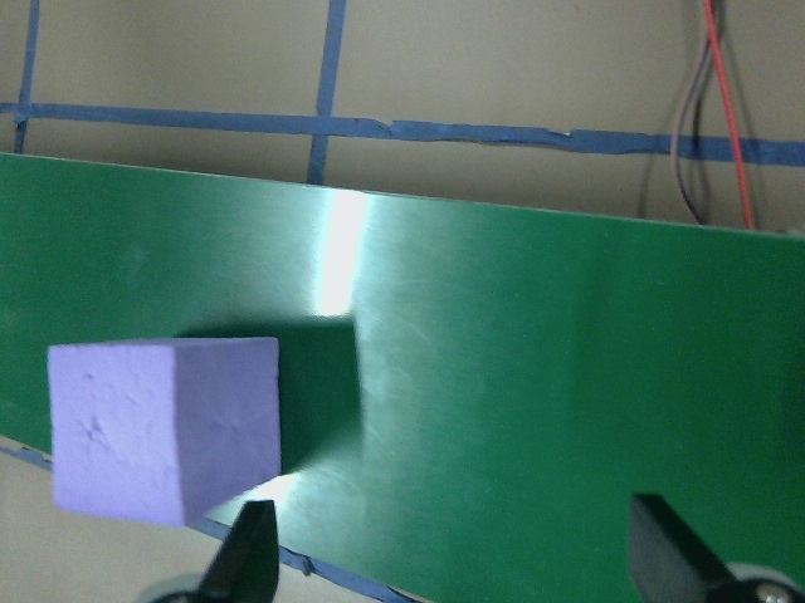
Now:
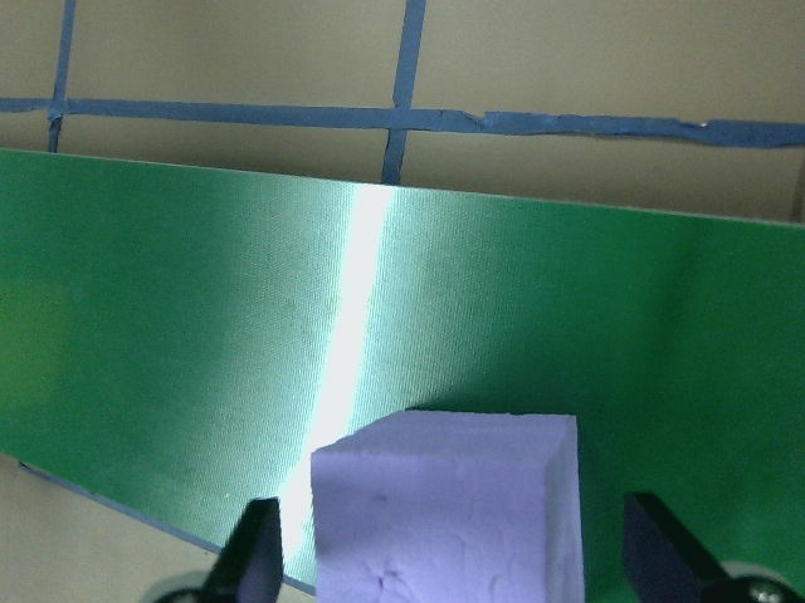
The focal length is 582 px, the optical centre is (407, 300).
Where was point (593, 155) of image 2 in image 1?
[480, 159]
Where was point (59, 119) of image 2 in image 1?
[24, 122]
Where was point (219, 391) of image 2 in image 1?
hidden
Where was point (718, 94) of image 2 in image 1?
[581, 108]
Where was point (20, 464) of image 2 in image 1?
out of view
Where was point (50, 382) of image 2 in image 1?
[7, 357]
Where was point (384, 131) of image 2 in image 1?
[308, 136]
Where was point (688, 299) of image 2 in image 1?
[520, 276]
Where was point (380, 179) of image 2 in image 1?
[306, 178]
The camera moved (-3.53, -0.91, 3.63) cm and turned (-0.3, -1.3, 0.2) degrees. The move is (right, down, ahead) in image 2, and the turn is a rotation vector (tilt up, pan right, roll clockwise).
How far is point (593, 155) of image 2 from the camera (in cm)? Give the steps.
In image 1: (480, 159)
Lens distortion: small
Corrected for the turn = (480, 159) rotated by (0.3, 1.3, -0.2) degrees = (493, 155)
Disparity in x = 493 − 593 = -100 px
Pixels from centre = 493 − 407 = 86 px
Depth = (focal length × move right − pixels from centre × move ahead) / disparity = (582 × (-3.53) − 86 × 3.63) / (-100) = (-2054.46 − 312.18) / (-100) = -2366.64 / (-100) = 23.7 cm
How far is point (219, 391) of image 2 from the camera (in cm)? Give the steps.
In image 1: hidden, so can't triangulate
Depth ≈ 23.0 cm
